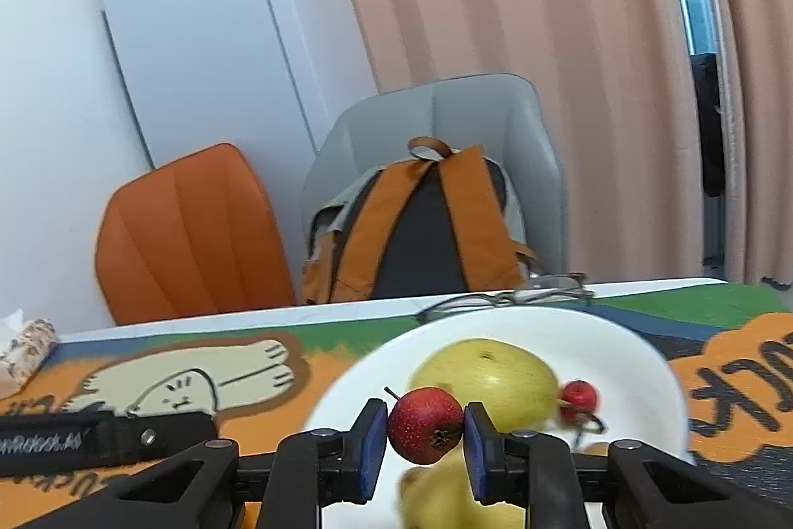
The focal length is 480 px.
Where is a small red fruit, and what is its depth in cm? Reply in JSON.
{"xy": [426, 425], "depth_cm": 12.9}
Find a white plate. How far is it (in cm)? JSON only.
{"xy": [656, 380], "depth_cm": 23.0}
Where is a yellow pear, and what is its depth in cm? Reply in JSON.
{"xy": [491, 380], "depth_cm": 23.3}
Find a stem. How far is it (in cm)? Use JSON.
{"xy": [566, 402], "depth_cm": 25.0}
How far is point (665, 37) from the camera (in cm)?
109.2
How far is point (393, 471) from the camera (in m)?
0.258
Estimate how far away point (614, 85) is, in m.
1.208
